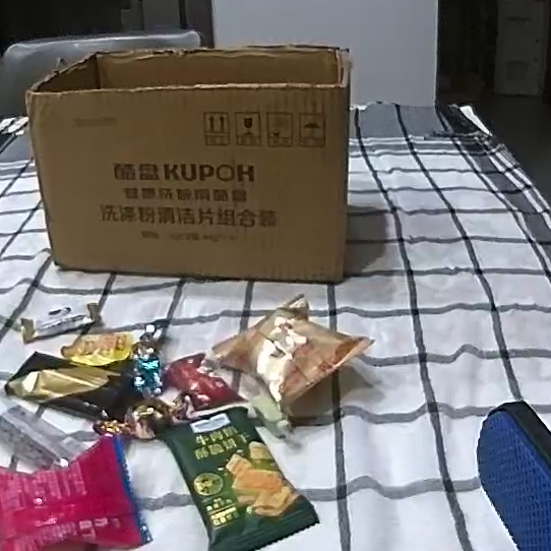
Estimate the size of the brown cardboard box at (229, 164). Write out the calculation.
Real size ≈ 23.1 cm
Opposite edges: (36, 164), (346, 164)
Apparent size = 346 − 36 = 310 px
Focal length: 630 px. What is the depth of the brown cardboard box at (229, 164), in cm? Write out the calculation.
Depth = focal length × real size ÷ apparent size = 630 × 23.1 ÷ 310 = 46.9 cm
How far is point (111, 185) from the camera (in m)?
0.463
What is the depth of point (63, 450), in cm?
31.2
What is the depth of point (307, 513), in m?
0.279
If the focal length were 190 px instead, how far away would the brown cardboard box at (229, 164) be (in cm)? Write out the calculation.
Depth = focal length × real size ÷ apparent size = 190 × 23.1 ÷ 310 = 14.2 cm
